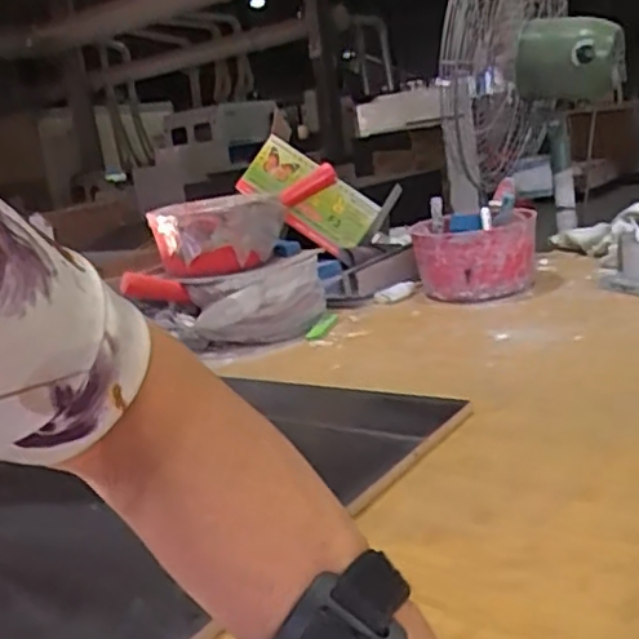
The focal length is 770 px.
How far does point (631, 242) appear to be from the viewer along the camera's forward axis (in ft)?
3.554

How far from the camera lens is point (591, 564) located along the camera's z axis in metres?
0.490

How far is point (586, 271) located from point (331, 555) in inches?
42.07

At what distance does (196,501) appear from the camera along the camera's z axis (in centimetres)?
26.6

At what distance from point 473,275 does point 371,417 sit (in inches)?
19.21

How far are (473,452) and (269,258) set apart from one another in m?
0.605

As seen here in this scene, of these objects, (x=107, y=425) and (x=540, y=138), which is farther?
(x=540, y=138)

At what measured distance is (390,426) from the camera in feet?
2.343

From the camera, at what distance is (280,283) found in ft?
3.590

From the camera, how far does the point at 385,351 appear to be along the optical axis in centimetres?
98.6

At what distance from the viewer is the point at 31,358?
0.794 ft

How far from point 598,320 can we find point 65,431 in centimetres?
87.3

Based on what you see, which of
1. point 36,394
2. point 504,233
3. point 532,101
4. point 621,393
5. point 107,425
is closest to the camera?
point 36,394

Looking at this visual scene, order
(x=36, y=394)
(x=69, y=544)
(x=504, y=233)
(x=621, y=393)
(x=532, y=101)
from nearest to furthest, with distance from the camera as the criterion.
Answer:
(x=36, y=394) → (x=69, y=544) → (x=621, y=393) → (x=504, y=233) → (x=532, y=101)

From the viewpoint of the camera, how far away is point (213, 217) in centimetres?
110.9

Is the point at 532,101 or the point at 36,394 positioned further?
the point at 532,101

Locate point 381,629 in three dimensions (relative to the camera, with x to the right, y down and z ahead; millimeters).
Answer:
(20, 102, 256)

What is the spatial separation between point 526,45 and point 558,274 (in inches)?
17.70

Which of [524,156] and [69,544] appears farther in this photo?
[524,156]

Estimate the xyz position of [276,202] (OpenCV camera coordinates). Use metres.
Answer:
(-0.065, -0.180, 1.172)

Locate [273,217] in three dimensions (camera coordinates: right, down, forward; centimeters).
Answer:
(-6.9, -15.3, 114.4)

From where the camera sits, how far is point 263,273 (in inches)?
43.73
